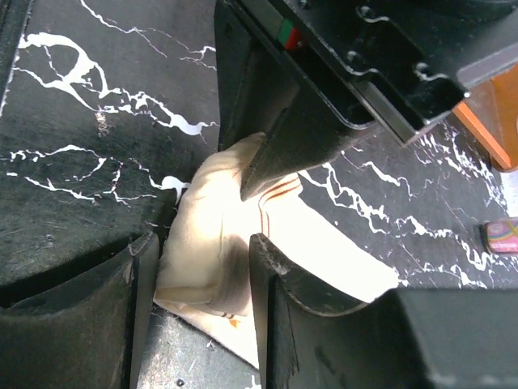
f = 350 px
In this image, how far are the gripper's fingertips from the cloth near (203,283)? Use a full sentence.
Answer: The gap from the gripper tips to the cloth near (203,283) is around 1.9 centimeters.
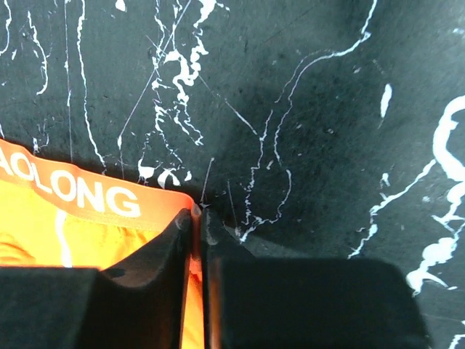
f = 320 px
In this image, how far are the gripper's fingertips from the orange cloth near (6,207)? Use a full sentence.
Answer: The gap from the gripper tips to the orange cloth near (6,207) is around 15.6 centimeters.
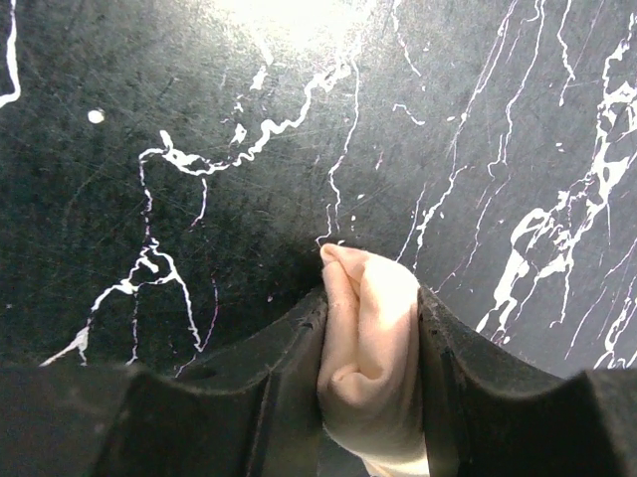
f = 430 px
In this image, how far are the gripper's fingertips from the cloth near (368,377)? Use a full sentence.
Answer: The gap from the gripper tips to the cloth near (368,377) is around 3.9 centimeters.
